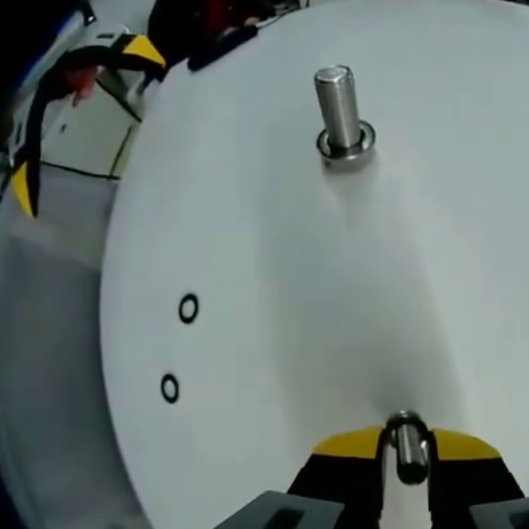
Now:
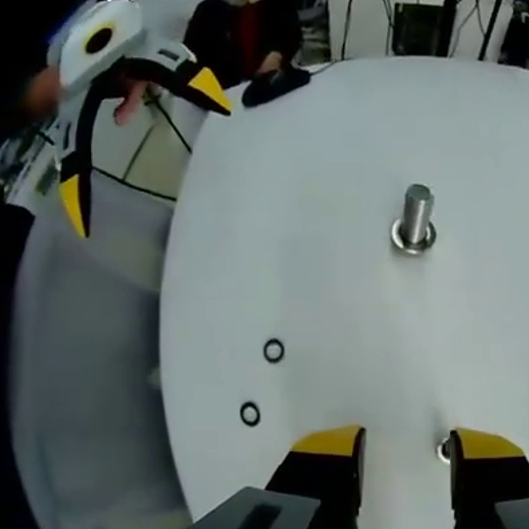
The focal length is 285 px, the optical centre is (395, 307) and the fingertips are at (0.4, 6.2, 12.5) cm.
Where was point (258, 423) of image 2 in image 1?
[178, 399]
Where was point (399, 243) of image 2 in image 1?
[330, 154]
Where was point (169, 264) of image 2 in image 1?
[111, 237]
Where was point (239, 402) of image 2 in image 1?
[160, 376]
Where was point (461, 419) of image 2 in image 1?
[434, 377]
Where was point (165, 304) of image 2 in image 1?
[106, 279]
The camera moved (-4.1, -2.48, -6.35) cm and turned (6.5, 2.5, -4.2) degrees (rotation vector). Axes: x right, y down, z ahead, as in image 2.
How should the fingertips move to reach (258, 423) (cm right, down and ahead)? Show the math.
In image 1: (178, 399)
Lens distortion: too large to triangulate
Estimated depth: about 18.2 cm
Right of the camera: about -10.2 cm
Down from the camera: about 8.6 cm
From the fingertips = (right, down, depth) - fingertips = (-10.2, 8.6, 18.2) - (0.4, 6.2, 12.5) = (-10.6, 2.4, 5.7) cm
Would the fingertips close on that exact spot? no
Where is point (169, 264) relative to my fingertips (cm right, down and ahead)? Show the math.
In image 1: (111, 237)
Lens distortion: too large to triangulate
Estimated depth: about 21.7 cm
Right of the camera: about -22.7 cm
Down from the camera: about -4.3 cm
From the fingertips = (right, down, depth) - fingertips = (-22.7, -4.3, 21.7) - (0.4, 6.2, 12.5) = (-23.1, -10.5, 9.2) cm
Would the fingertips close on that exact spot? no
